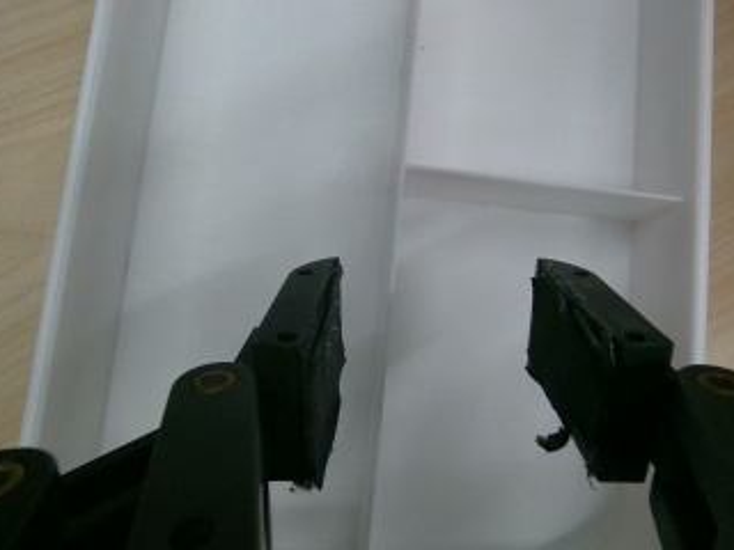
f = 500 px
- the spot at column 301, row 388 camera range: 3 inches
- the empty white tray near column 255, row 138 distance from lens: 6 inches
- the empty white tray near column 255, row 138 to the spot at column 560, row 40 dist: 4 inches
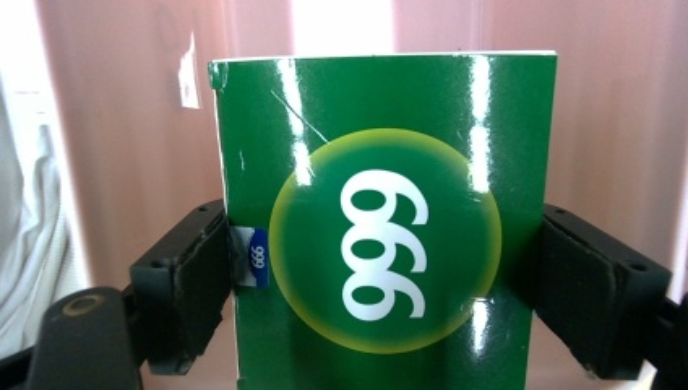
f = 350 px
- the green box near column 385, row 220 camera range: 3 inches
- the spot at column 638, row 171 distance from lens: 8 inches
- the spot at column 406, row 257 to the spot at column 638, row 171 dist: 8 inches
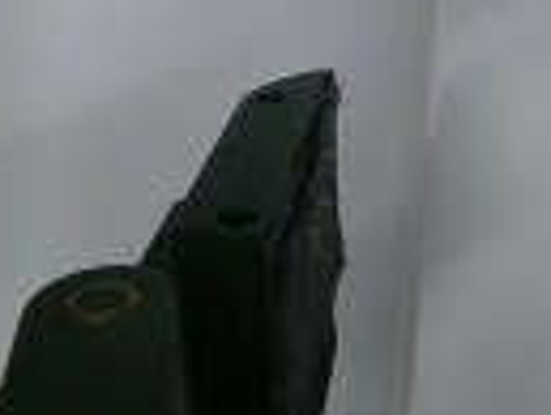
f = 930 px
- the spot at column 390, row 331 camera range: 6 inches
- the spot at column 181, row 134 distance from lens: 6 inches
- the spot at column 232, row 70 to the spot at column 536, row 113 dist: 2 inches
